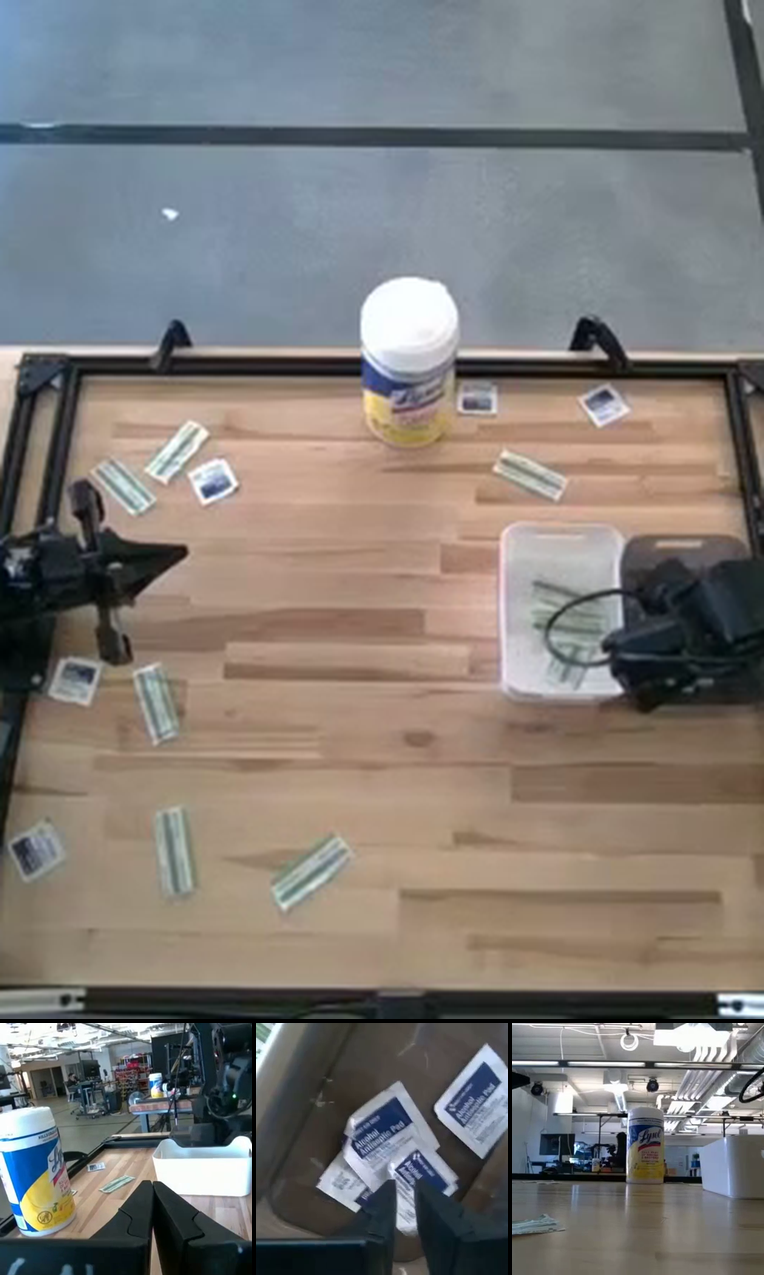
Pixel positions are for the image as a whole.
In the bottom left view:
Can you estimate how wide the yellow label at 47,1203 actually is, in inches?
3.3in
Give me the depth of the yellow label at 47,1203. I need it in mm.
380mm
